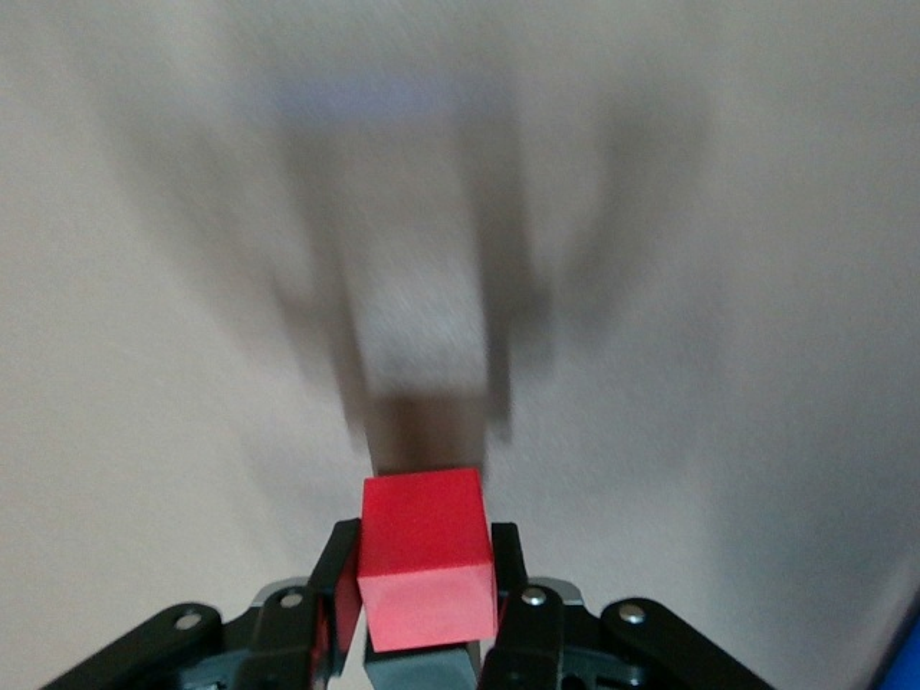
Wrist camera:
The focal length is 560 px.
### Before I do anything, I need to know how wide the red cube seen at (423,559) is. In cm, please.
Approximately 3 cm.

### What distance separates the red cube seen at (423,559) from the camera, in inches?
Approximately 6 in.

